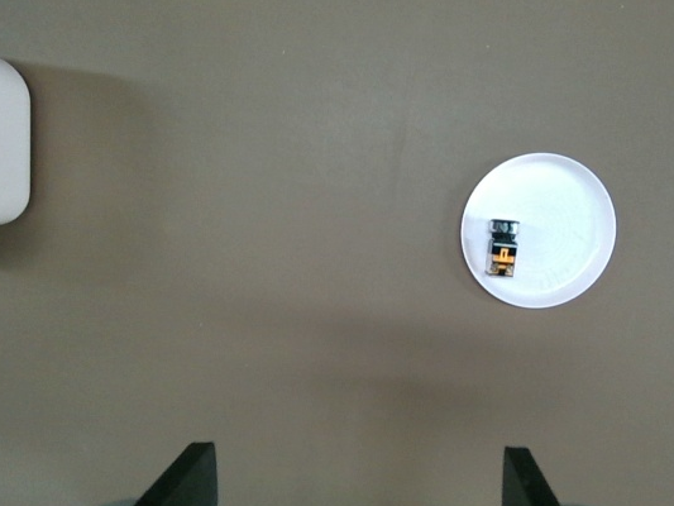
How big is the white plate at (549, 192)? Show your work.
Real size ≈ 18.7 cm
Opposite edges: (538, 153), (538, 308)
Size in pixels = 308 − 153 = 155 px
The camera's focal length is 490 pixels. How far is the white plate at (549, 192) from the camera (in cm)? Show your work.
Distance from the camera = focal length × real size ÷ size in pixels = 490 × 18.7 ÷ 155 = 59.1 cm
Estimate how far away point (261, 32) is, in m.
0.57
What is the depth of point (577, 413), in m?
0.64
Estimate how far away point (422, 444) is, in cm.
64.9
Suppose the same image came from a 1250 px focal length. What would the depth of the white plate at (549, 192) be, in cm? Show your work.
Distance from the camera = focal length × real size ÷ size in pixels = 1250 × 18.7 ÷ 155 = 150.8 cm
